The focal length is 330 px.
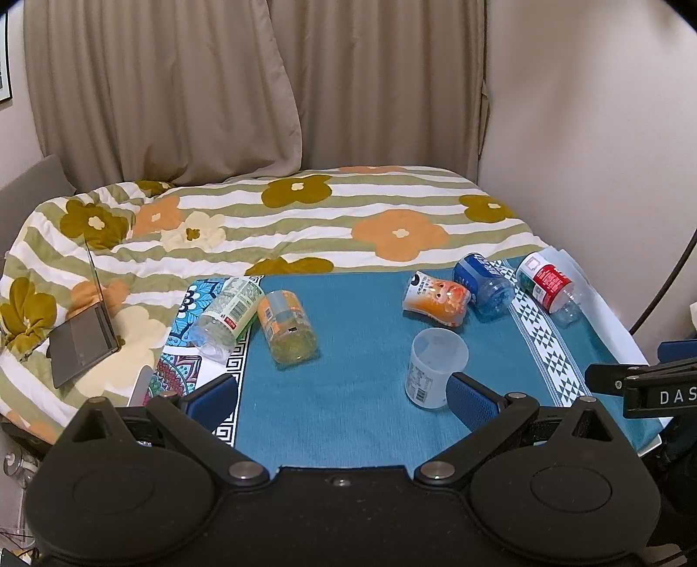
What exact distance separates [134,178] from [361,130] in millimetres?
1145

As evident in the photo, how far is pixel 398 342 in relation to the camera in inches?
16.63

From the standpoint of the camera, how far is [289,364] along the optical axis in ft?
1.294

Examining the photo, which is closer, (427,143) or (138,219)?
(138,219)

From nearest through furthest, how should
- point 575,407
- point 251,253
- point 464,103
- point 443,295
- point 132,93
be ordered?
1. point 575,407
2. point 443,295
3. point 251,253
4. point 132,93
5. point 464,103

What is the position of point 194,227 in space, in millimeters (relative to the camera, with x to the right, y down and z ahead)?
(-524, -261, 1041)

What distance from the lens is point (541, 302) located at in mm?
451

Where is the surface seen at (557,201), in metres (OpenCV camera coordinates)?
(0.777, -0.363, 0.948)

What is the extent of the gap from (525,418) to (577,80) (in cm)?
120.2

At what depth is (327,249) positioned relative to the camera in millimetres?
907

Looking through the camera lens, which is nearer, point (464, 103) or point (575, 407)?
point (575, 407)

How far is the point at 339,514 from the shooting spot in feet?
0.162

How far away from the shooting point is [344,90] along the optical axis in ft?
4.081

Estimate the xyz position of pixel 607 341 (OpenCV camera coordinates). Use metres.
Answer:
(0.384, 0.057, 0.352)

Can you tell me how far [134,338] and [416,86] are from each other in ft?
4.887

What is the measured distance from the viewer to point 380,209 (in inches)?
41.47

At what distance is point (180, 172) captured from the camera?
1.413m

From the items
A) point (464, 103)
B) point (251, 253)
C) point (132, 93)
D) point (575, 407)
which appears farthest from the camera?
point (464, 103)

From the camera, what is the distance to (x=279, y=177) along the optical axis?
4.146 feet

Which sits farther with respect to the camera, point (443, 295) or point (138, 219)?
point (138, 219)

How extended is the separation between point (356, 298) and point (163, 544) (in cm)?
45.7

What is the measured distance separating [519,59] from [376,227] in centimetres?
97.1

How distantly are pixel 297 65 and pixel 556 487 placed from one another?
148.9cm
